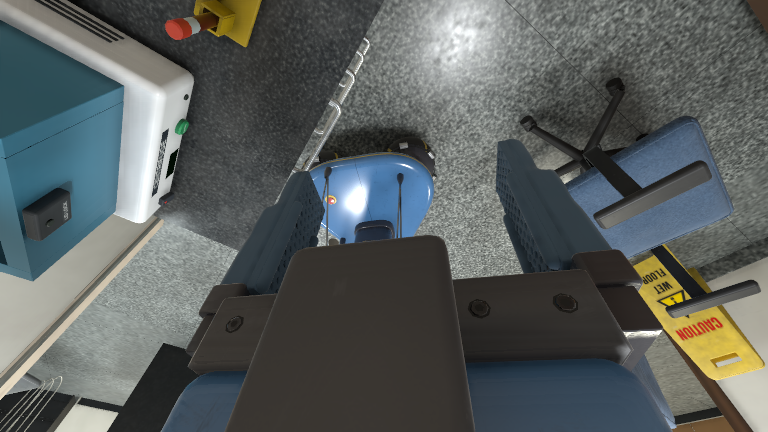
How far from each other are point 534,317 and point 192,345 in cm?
9.2

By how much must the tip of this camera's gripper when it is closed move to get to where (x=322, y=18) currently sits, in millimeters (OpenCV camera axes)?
(-78, -200, 173)

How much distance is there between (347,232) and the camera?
4.463 feet

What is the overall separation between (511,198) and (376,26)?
1.159m

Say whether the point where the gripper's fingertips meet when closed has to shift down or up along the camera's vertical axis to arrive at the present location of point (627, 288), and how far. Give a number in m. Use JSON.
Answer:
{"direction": "down", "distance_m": 0.037}

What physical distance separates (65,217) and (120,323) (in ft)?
10.407

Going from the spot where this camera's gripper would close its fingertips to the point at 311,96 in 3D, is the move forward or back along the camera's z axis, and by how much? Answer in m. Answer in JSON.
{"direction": "forward", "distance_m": 0.229}

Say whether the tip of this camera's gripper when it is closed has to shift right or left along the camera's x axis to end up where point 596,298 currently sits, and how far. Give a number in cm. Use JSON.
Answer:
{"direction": "right", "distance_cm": 3.5}

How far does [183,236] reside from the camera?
1.831m

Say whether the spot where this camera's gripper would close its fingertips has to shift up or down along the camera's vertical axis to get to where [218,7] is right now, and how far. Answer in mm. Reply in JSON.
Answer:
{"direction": "up", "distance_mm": 198}

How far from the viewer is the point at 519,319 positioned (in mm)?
62

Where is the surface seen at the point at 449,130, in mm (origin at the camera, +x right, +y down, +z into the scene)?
(288, -376, 1301)

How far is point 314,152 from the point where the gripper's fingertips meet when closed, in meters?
0.423

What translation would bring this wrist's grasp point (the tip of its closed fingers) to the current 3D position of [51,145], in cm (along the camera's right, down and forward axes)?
(-30.1, -4.2, 10.2)

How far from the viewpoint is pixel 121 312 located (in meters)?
2.471

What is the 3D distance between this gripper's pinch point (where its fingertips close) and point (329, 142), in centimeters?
128.1

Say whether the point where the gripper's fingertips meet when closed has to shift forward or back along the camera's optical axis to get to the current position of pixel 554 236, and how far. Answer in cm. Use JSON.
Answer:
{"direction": "back", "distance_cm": 6.7}

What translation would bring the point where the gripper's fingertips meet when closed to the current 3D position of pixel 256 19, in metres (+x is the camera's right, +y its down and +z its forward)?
(-0.153, -0.202, 0.176)

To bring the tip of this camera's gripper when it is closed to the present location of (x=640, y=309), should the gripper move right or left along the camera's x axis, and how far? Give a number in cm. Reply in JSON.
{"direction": "right", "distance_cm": 5.0}

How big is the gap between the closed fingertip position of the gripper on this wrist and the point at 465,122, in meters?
1.230
